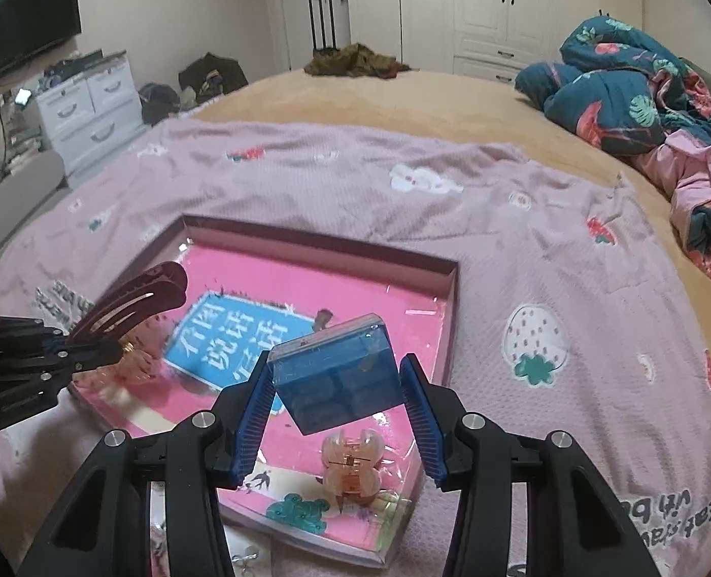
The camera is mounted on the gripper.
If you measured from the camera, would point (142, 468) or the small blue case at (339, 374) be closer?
point (142, 468)
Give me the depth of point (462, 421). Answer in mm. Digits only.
72
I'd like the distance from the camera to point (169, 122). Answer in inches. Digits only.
24.7
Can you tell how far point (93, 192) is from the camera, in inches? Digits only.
17.1
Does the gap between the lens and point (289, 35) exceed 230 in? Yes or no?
No
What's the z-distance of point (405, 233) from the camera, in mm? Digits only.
316
